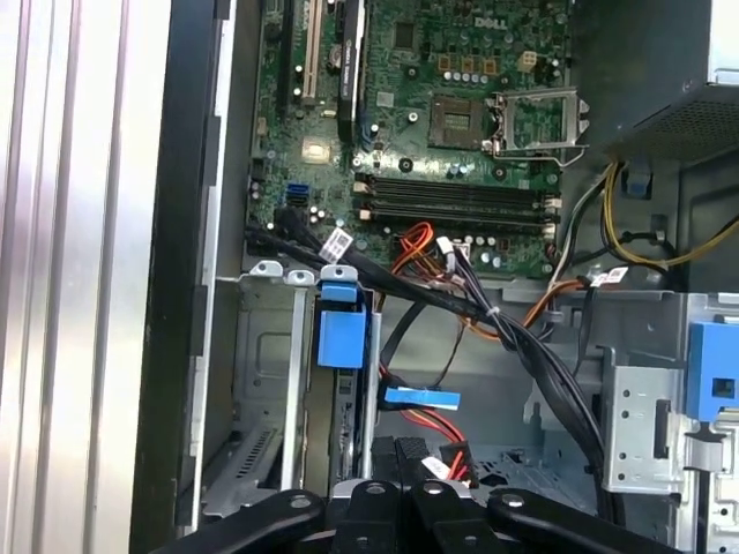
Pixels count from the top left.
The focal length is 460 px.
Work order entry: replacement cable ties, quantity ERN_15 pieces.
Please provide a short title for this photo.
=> Interior of an Open Desktop Computer
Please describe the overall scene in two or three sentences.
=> The photo looks into an open metal computer case containing a green circuit board, bundles of black and coloured cables, and several bright blue parts. Black gripper parts extend into view from the bottom edge. A ribbed, shiny metallic surface lies along the left side.
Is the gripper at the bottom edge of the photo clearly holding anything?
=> No, the gripper does not appear to be clearly holding anything.
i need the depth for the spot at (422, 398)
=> 20.8 cm.
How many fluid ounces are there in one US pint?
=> There are 16 US fluid ounces in one US pint.
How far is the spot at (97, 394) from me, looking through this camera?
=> 36.5 cm.
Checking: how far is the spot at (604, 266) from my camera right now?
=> 37.5 cm.
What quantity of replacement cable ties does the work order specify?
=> ERN_15 pieces
